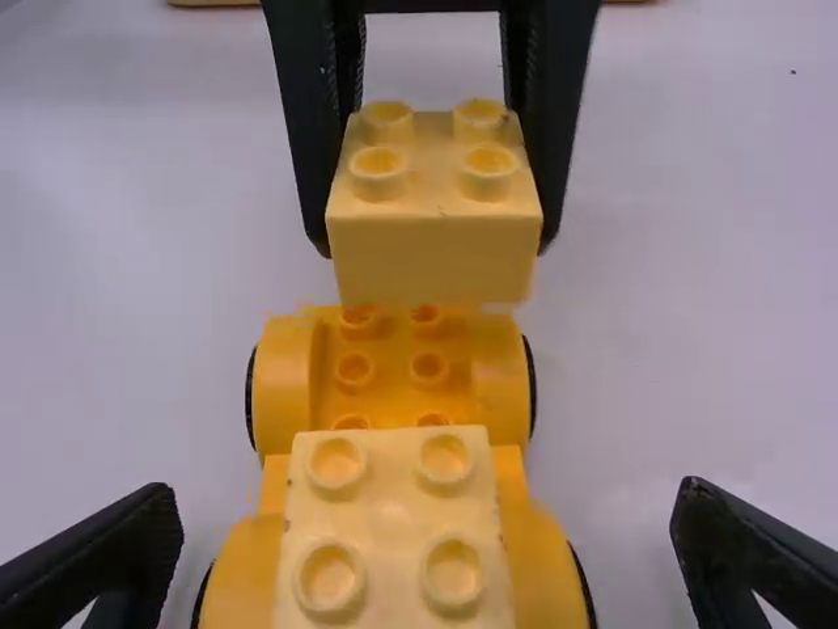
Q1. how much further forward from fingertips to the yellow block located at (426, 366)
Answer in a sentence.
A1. That'd be 0.027 meters.

